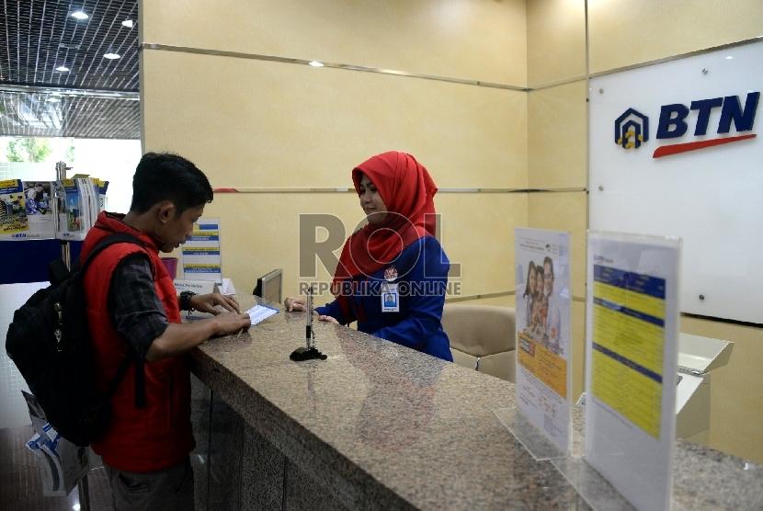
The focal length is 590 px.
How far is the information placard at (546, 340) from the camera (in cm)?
98.0
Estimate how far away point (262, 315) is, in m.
2.25
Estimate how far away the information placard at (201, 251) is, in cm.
252.0
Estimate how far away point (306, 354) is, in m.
1.67
